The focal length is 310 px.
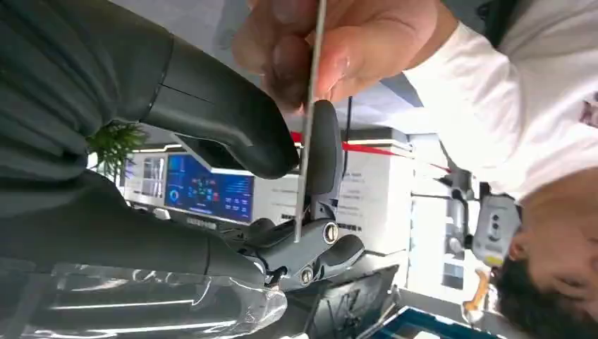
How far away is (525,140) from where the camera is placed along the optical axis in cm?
51.3

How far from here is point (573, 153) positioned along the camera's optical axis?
50.8cm

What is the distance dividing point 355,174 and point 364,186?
0.294 meters

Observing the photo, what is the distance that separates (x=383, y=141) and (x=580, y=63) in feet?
17.311

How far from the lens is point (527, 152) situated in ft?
1.712

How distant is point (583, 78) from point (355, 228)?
5206 millimetres

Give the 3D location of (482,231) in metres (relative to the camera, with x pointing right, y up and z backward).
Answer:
(0.938, -0.305, -1.550)

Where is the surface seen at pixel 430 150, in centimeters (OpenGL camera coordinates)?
(250.5, 39.8, -581.7)

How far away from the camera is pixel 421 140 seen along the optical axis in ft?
19.307

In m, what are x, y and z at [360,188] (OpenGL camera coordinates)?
(1.105, -0.312, -5.514)

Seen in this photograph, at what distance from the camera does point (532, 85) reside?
50.4cm

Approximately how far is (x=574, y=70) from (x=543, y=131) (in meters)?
0.102

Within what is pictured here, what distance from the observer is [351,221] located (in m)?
5.562

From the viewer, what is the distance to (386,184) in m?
5.293

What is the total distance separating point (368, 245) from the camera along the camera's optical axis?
5.386 meters

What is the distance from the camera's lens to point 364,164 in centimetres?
549.9
